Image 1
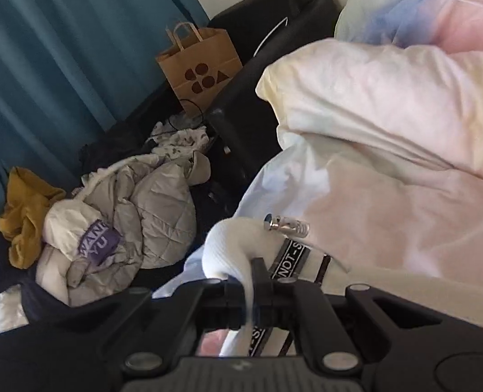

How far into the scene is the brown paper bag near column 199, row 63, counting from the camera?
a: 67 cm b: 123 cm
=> b: 123 cm
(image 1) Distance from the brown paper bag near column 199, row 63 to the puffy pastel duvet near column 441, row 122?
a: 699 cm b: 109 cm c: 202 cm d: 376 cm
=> b: 109 cm
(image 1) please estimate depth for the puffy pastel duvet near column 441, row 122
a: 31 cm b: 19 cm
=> a: 31 cm
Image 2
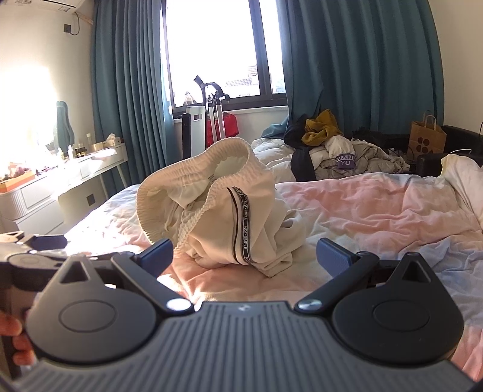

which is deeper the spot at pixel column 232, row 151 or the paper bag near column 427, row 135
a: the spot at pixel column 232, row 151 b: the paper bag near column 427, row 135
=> b: the paper bag near column 427, row 135
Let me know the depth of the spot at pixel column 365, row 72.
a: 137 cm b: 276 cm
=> a: 137 cm
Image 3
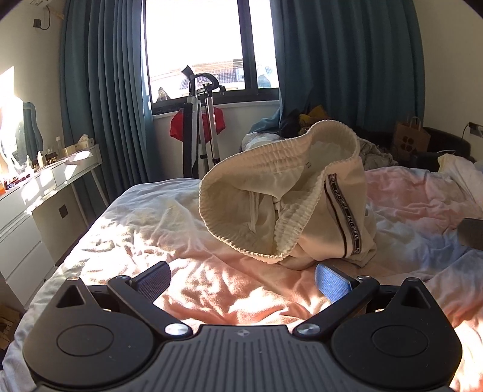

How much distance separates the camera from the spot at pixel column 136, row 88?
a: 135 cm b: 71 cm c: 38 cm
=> a: 135 cm
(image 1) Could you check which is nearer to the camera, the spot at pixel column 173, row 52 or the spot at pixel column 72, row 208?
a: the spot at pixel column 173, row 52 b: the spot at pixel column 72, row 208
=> b: the spot at pixel column 72, row 208
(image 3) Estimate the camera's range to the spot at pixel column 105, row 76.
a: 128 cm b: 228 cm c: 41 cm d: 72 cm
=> a: 128 cm
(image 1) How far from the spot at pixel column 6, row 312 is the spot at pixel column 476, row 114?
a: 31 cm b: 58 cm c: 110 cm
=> c: 110 cm
